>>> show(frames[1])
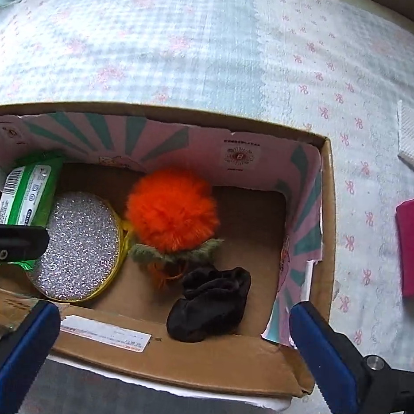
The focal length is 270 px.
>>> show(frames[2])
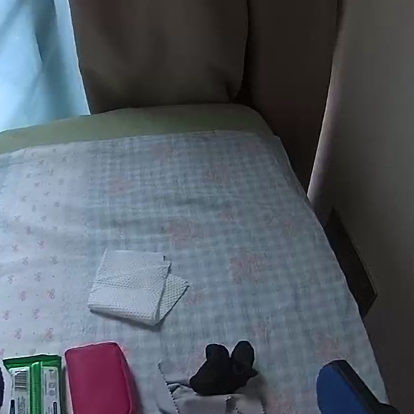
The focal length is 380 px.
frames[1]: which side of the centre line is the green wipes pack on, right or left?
Left.
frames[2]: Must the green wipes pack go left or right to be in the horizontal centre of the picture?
Right.
